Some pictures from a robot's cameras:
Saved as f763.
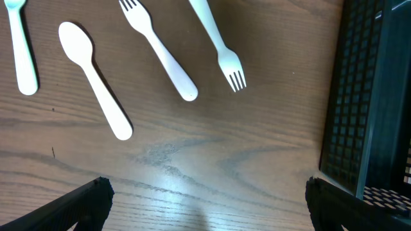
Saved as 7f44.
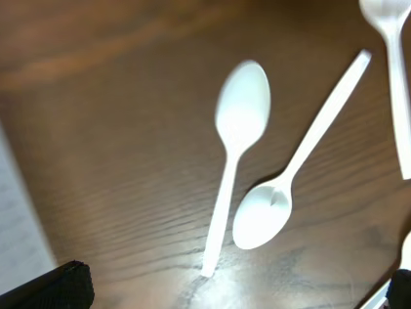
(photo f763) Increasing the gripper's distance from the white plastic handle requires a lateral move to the right.
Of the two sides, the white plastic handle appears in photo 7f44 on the right.
